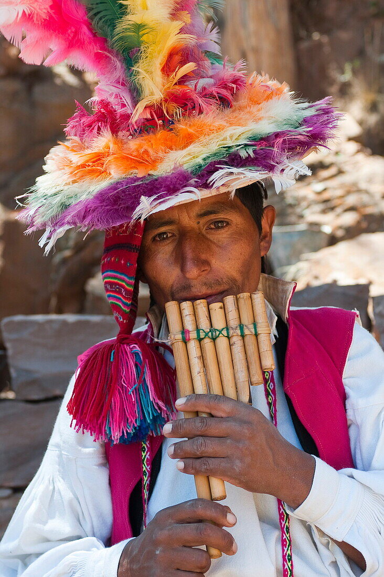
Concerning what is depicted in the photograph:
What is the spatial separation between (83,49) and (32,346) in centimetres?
198

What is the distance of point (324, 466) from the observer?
172 centimetres

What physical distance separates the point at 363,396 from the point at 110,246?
951mm

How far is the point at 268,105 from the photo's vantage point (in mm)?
1896

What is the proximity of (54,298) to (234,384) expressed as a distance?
388cm

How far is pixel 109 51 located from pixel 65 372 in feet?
6.44

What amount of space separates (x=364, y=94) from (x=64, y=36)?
589 cm

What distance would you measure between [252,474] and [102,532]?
0.63 meters

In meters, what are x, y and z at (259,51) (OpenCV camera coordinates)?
(0.79, -2.74, 6.96)

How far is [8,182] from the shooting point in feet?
21.7

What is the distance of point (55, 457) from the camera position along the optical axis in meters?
2.03

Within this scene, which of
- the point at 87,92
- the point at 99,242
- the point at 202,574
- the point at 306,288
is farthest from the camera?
the point at 87,92

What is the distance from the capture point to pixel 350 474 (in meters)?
1.78

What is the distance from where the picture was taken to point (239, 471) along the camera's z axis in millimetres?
1614

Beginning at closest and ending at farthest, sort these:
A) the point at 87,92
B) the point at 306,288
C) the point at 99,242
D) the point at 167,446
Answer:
the point at 167,446
the point at 306,288
the point at 99,242
the point at 87,92

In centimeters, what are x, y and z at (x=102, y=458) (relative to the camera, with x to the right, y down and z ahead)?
(-30, 57, 201)

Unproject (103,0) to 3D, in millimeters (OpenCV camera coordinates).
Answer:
(-269, -877, 1835)

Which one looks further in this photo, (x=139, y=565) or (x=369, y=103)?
(x=369, y=103)

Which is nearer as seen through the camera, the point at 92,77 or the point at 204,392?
the point at 204,392

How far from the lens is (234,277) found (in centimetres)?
192

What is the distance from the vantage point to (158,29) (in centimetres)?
185

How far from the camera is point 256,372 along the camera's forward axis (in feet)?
5.63

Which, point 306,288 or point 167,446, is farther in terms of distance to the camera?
point 306,288
